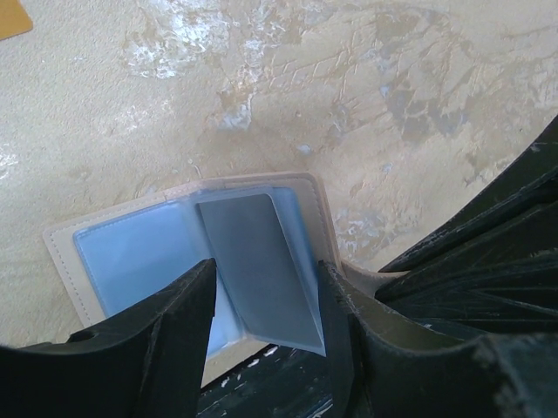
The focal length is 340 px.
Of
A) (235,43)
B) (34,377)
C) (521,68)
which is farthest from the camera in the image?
(521,68)

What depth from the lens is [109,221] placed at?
17.2 cm

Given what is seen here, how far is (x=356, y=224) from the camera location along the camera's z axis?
0.241m

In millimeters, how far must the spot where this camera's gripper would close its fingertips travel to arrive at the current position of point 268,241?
17

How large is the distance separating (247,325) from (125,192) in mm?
102

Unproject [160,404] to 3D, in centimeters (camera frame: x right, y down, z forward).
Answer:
(-2.9, 4.5, 7.9)

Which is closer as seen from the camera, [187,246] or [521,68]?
[187,246]

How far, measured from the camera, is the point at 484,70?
10.95 inches

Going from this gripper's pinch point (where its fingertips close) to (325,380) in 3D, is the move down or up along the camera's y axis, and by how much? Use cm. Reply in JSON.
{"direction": "down", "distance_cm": 9.7}

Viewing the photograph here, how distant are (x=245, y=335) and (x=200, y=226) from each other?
7.8cm

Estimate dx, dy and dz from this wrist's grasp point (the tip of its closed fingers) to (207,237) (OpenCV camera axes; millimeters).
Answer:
(-34, -10, 40)

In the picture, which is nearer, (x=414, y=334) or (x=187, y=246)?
(x=414, y=334)

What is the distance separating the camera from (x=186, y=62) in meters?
0.179

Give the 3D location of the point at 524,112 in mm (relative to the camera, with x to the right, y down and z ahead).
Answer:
(221, -91, 309)

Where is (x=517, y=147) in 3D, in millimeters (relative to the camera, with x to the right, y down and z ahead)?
(215, -59, 311)

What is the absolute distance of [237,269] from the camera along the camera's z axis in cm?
18.4

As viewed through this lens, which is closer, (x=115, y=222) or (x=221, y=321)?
(x=115, y=222)

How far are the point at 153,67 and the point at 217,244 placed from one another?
0.097m

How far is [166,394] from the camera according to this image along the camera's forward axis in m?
0.082

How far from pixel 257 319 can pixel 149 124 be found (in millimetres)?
120

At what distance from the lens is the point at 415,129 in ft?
0.832

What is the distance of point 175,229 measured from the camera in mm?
184

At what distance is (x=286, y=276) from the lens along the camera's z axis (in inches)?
6.42

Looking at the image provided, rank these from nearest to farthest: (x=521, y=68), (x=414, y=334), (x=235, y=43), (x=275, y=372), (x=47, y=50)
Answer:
(x=414, y=334) → (x=47, y=50) → (x=235, y=43) → (x=275, y=372) → (x=521, y=68)

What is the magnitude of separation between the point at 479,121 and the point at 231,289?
24.5 centimetres

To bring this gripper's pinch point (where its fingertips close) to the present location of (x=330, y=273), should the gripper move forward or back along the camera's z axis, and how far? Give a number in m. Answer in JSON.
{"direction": "back", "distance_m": 0.024}

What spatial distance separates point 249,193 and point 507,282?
0.104 meters
